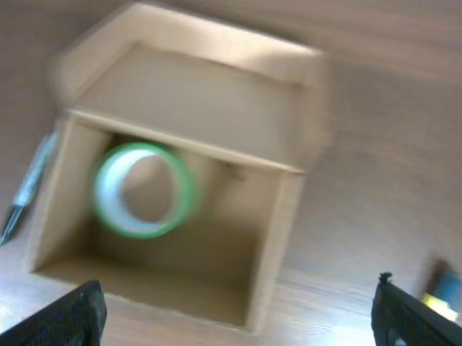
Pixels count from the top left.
Question: For moving the roll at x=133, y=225 to the box at x=181, y=81, state the direction in the image: up or down.
Answer: Up.

Question: Along the horizontal axis, is the gripper to the left of the box at x=181, y=81?
Answer: No.

Question: To bring the roll into line with the stationary gripper, toward which side of the picture should it be moved?
Answer: Right.

